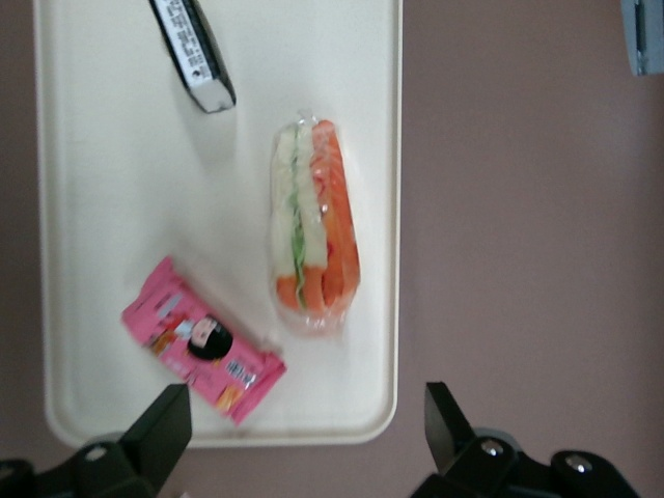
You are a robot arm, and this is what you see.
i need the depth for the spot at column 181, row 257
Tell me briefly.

About 0.308 m from the camera.

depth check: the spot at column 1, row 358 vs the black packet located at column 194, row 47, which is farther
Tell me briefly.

It would be the spot at column 1, row 358.

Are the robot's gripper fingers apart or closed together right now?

Apart

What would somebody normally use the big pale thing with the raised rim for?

It is a tray, used for holding and carrying items.

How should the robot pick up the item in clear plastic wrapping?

Gently, without squashing it

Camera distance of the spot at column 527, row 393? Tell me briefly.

I'd say 0.336 m.

